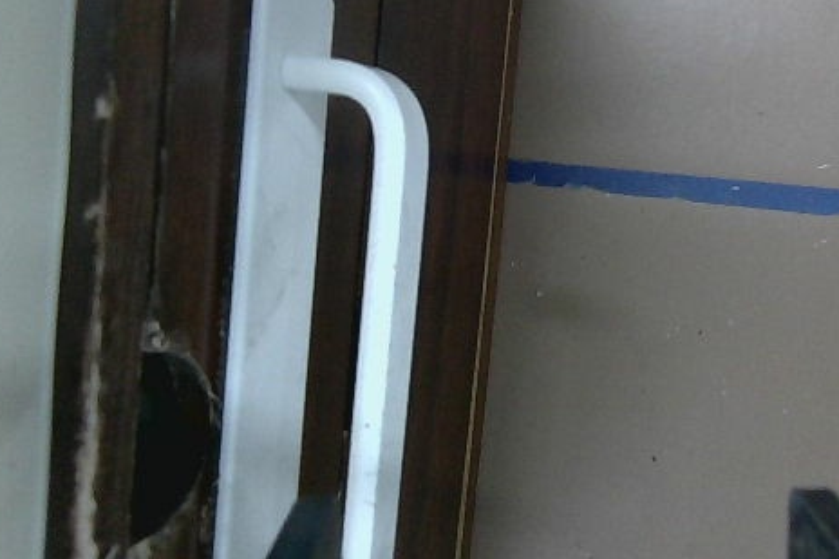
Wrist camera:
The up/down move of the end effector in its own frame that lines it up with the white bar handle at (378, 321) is 33 millimeters up.
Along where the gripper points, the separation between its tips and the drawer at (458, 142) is 143 millimeters.
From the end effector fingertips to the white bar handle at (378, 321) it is 57 millimeters.
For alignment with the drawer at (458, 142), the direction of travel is left.
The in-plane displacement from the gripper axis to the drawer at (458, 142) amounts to 26 millimeters left and 71 millimeters up.
